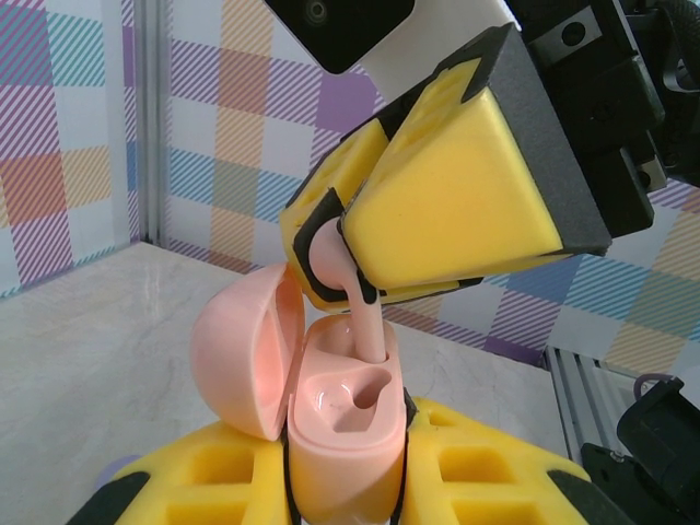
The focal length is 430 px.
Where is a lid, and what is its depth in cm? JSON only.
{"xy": [248, 330], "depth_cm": 6.6}
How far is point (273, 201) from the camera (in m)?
0.749
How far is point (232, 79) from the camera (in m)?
0.695
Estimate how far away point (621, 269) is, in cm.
61.6
